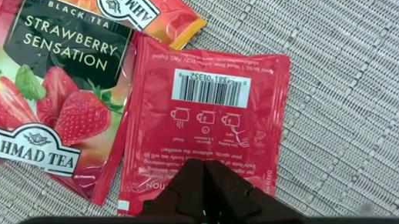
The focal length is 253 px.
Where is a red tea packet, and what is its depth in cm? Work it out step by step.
Location: (207, 121)
Opposite edges: (130, 124), (279, 142)
Size in pixels = √((279 − 130)² + (142 − 124)²) = 150 px
Actual size ≈ 6.0 cm
Depth = focal length × actual size ÷ size in pixels = 253 × 6.0 ÷ 150 = 10.1 cm
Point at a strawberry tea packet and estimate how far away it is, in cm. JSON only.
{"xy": [52, 90], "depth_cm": 9.4}
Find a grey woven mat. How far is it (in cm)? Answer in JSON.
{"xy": [345, 98], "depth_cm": 10.4}
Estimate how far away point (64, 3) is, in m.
0.095
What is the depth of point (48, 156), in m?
0.095
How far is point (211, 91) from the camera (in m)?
0.099
